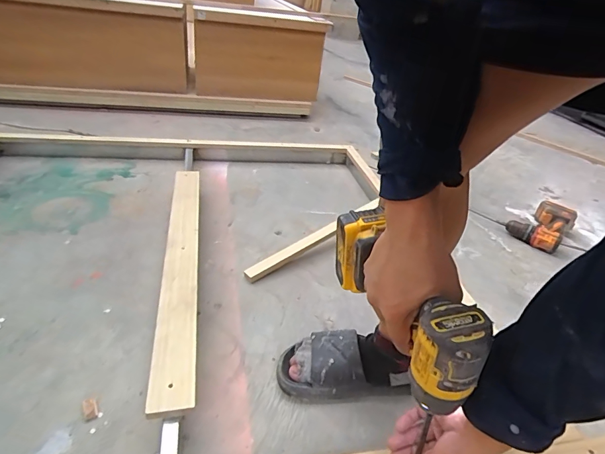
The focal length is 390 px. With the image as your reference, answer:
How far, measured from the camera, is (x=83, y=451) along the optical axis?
562mm

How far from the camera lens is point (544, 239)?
1.127 metres

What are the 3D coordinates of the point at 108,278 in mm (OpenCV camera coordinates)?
(-419, 112, 835)

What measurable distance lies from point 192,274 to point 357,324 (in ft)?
1.197

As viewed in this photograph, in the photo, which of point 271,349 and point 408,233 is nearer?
point 408,233

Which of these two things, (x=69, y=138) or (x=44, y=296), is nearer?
(x=44, y=296)

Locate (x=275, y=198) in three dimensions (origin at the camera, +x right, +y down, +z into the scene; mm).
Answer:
(-87, -91, 1218)

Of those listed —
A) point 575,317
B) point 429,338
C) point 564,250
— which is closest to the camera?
point 575,317

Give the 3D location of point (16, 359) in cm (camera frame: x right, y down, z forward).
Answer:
(-48.7, 22.6, 65.8)

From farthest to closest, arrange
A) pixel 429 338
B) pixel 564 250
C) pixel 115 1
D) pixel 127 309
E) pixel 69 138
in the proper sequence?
1. pixel 115 1
2. pixel 69 138
3. pixel 564 250
4. pixel 127 309
5. pixel 429 338

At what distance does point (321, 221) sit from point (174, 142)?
0.582 meters

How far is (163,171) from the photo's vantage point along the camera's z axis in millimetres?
1214

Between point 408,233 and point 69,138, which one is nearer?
point 408,233

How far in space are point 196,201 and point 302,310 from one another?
40.5 centimetres

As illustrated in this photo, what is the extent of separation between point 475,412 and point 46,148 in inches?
52.64

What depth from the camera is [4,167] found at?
1.091m

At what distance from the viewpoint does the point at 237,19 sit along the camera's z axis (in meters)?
1.531

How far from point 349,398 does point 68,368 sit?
48.9 cm

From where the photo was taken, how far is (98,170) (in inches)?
46.03

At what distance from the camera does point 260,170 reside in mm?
1374

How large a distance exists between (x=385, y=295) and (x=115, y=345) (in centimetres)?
54.6

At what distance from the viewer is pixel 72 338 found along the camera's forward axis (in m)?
0.710

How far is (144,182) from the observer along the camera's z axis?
45.78 inches
